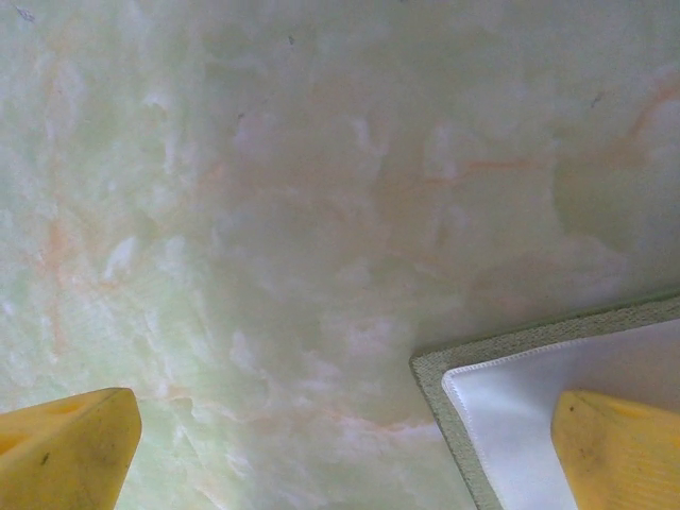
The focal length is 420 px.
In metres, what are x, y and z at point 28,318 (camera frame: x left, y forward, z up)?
(0.158, 0.210, -0.032)

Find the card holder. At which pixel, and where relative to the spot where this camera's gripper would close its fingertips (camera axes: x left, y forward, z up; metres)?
[531, 398], offset (-0.045, 0.003, -0.005)

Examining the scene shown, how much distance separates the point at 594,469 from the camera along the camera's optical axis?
0.08 metres

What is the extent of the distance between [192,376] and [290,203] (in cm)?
8.6

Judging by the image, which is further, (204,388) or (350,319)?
(204,388)

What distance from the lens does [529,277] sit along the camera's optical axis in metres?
0.09

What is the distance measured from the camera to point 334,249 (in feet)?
0.37

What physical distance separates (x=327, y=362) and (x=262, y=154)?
6.3 centimetres

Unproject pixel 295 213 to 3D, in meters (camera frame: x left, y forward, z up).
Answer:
(0.012, 0.114, 0.011)

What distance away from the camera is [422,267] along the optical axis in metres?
0.10

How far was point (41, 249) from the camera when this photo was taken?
0.18 metres

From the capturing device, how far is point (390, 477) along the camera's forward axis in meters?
0.13

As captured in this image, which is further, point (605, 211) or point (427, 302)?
point (427, 302)

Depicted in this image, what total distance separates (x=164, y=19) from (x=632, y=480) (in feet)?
0.49

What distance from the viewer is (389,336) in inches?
4.41

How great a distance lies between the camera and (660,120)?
0.07 metres

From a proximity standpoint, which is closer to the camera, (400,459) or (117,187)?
(400,459)
